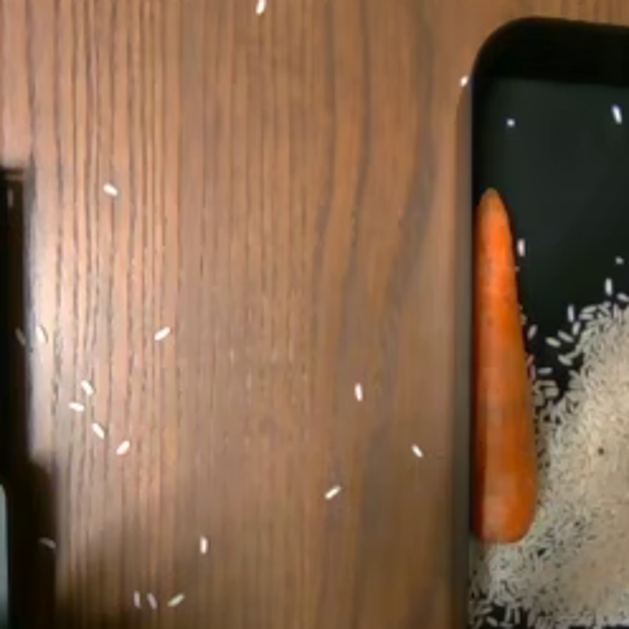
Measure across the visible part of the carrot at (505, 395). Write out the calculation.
Physical size: about 12.8 cm
Endpoints: (505, 209), (505, 541)
Size in the image = 541 - 209 = 332 px
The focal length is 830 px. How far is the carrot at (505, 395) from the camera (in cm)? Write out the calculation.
Depth = focal length * physical size / size in the image = 830 * 12.8 / 332 = 32.0 cm
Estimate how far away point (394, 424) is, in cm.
33.0
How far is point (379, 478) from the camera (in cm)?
33.1
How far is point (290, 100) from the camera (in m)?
0.31
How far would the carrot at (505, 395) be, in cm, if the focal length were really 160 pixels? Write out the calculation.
Depth = focal length * physical size / size in the image = 160 * 12.8 / 332 = 6.2 cm
